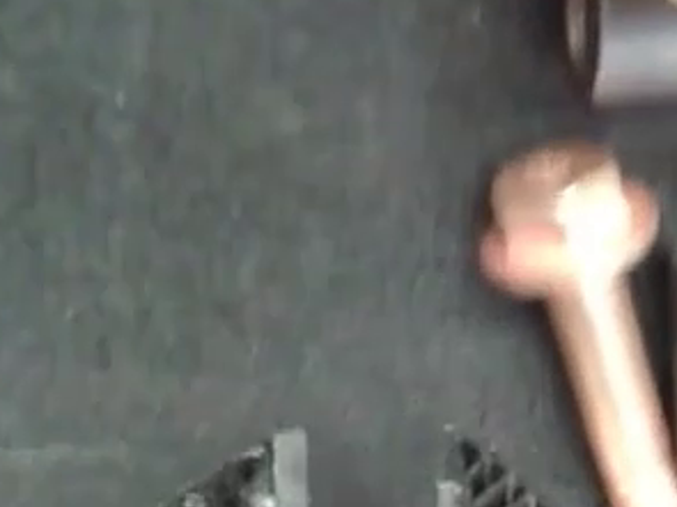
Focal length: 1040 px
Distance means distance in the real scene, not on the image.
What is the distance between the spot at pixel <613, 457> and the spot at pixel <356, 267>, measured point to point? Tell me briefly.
4 cm
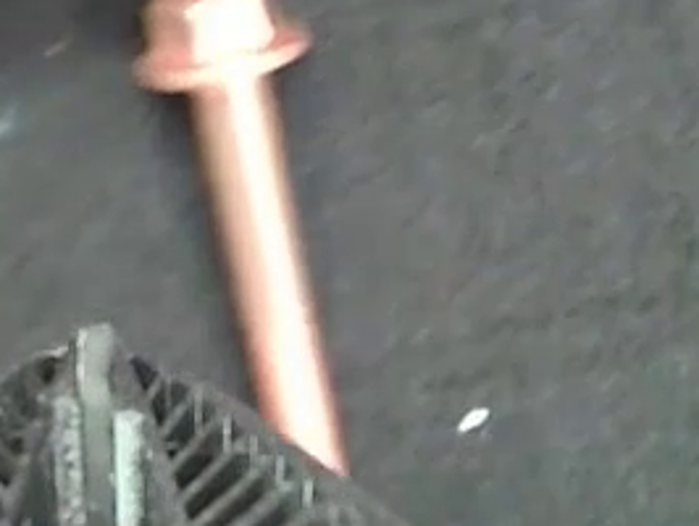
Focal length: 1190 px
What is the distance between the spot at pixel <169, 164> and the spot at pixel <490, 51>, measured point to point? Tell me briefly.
4 cm
